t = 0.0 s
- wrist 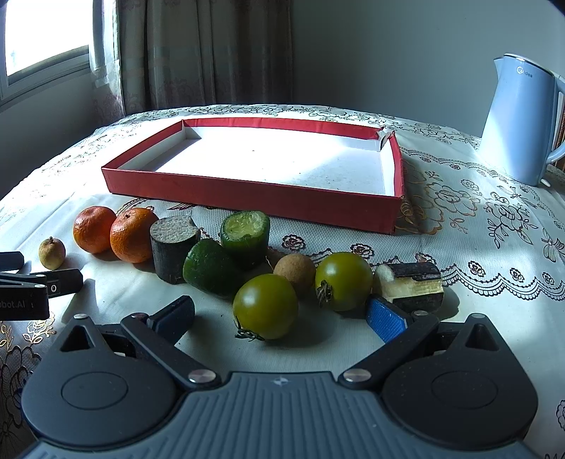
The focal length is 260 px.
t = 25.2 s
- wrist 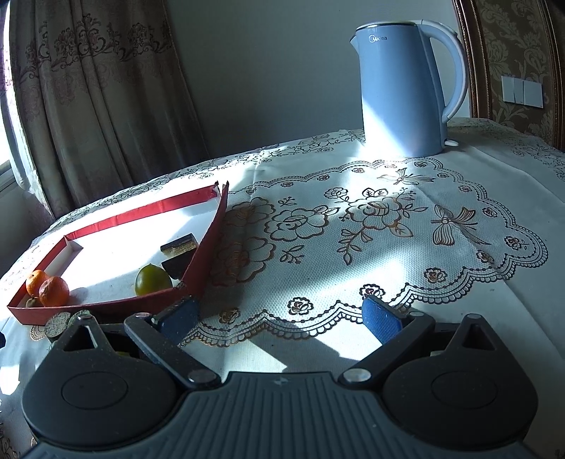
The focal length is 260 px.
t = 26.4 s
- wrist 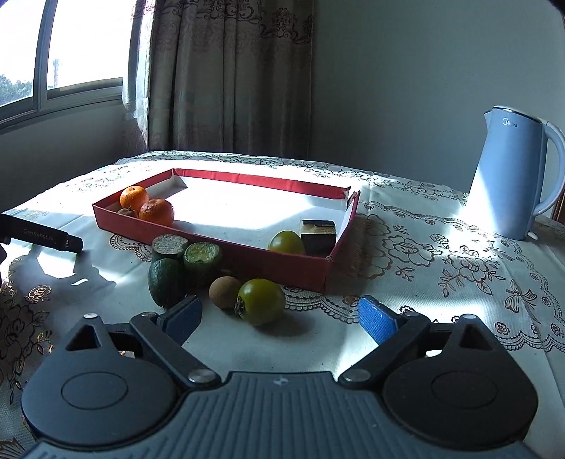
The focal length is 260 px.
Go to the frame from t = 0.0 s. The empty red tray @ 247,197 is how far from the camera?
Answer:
0.219 m
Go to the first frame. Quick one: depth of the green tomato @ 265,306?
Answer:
0.124 m
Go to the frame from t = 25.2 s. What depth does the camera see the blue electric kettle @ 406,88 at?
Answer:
0.326 m
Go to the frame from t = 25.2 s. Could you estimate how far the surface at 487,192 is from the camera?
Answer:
0.238 m
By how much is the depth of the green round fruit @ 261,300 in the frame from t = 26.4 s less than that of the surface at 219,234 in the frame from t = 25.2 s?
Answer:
0.101 m
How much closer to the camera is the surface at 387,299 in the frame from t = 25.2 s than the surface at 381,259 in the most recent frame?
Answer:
0.101 m
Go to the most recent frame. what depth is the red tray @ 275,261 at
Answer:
0.219 m
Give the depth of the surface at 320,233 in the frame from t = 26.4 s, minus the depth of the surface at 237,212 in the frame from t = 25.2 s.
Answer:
-0.072 m
